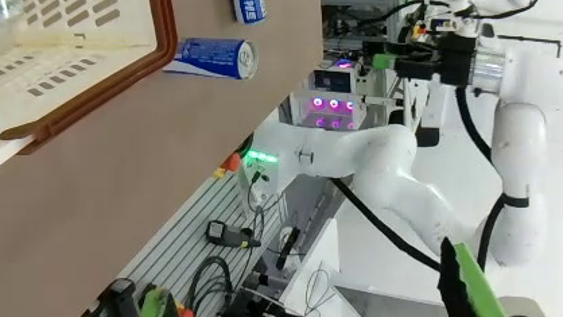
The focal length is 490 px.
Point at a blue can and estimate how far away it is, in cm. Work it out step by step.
Pixel: (210, 58)
Edges: (209, 76), (212, 40)
Size in the image = √((212 − 209)² + (76 − 40)²) = 36 px
Physical size ≈ 4.8 cm
Distance from the camera = focal length × physical size ÷ size in the image = 490 × 4.8 ÷ 36 = 65.3 cm
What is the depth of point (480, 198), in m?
4.051
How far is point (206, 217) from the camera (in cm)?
110.2
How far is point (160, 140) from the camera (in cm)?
68.8
